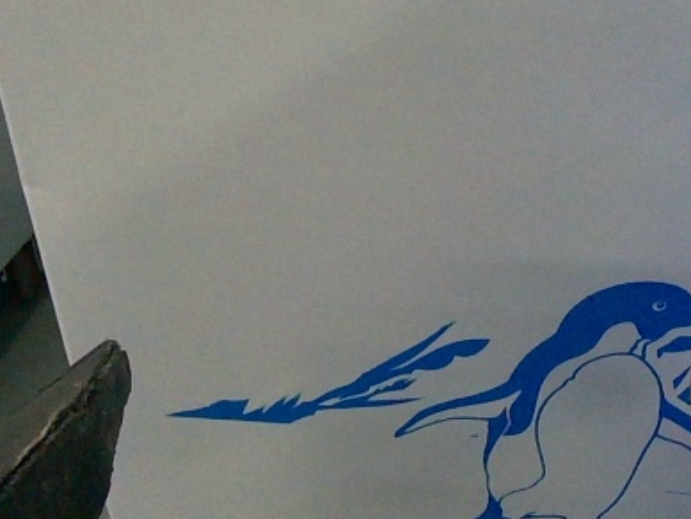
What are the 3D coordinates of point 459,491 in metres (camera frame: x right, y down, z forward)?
(0.042, 0.085, 0.266)

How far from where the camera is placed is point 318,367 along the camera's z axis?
0.235m

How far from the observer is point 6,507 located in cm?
7.1

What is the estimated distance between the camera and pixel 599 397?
0.235 metres

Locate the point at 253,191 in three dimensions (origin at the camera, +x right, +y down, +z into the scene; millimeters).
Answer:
(-26, -20, 202)

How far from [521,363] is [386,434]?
0.181 ft

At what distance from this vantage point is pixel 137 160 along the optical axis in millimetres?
200

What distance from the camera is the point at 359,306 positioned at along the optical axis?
220mm

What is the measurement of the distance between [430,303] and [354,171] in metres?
0.049

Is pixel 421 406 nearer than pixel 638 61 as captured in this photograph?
No

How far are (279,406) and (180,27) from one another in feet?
0.432

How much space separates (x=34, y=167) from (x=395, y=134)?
0.105 metres

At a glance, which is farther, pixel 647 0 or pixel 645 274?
pixel 645 274

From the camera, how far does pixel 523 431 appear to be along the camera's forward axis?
0.807ft

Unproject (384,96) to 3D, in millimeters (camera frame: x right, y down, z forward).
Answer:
(10, -42, 183)

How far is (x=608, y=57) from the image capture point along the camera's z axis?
0.174 metres

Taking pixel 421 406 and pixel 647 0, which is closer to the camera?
pixel 647 0

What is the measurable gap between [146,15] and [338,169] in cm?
6.4

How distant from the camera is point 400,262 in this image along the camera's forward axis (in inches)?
8.29

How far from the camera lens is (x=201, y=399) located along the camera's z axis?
0.250 meters

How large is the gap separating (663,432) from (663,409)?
0.038ft
